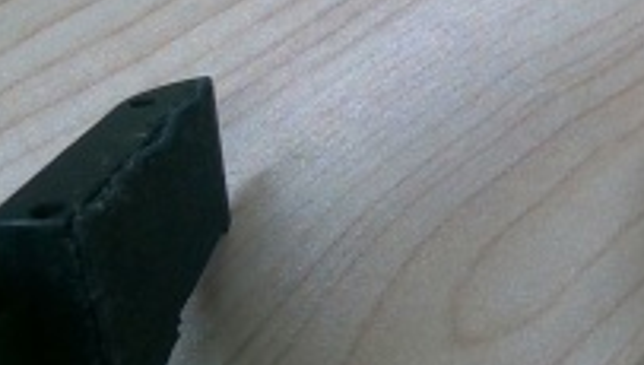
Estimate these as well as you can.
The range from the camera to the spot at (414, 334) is 9.7 cm.
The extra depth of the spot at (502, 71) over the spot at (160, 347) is 2.9 cm.
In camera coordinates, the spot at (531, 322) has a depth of 9.5 cm.
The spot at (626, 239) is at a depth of 9.6 cm.
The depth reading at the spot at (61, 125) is 11.6 cm.
